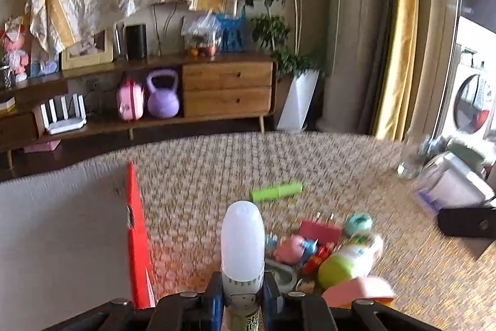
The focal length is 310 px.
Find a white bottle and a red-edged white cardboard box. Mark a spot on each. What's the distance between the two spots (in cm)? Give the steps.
White bottle: pixel (243, 234), depth ~ 11.6 cm
Red-edged white cardboard box: pixel (12, 259), depth ~ 32.4 cm
Gap in the image plane ~ 30.8 cm
Depth gap = 32.4 - 11.6 = 20.8 cm
Total distance = sqrt(gap in the image plane**2 + depth gap**2) = sqrt(30.8**2 + 20.8**2) = 37.2 cm
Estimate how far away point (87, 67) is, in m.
1.515
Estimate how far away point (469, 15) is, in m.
1.248
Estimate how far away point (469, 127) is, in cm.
175.6
